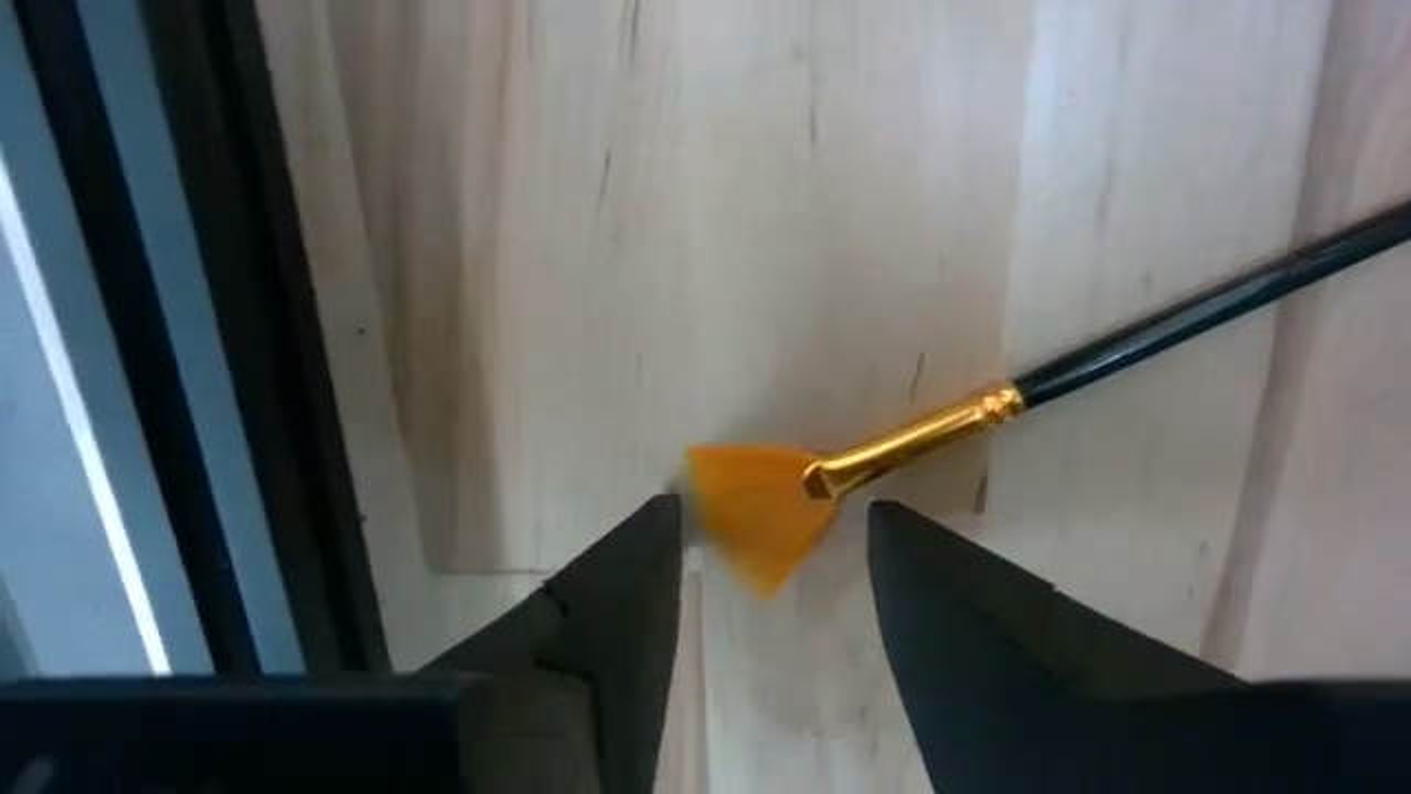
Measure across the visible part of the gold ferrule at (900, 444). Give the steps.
Real size ≈ 3.3 cm
Edges: (805, 488), (1018, 391)
Size in pixels = √((1018 − 805)² + (488 − 391)²) = 234 px
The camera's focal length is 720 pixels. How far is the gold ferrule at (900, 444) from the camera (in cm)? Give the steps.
Depth = focal length × real size ÷ size in pixels = 720 × 3.3 ÷ 234 = 10.2 cm
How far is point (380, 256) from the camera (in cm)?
9.7
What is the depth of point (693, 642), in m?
0.117
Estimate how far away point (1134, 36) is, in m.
0.087
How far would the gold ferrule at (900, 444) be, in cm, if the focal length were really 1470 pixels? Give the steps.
Depth = focal length × real size ÷ size in pixels = 1470 × 3.3 ÷ 234 = 20.7 cm
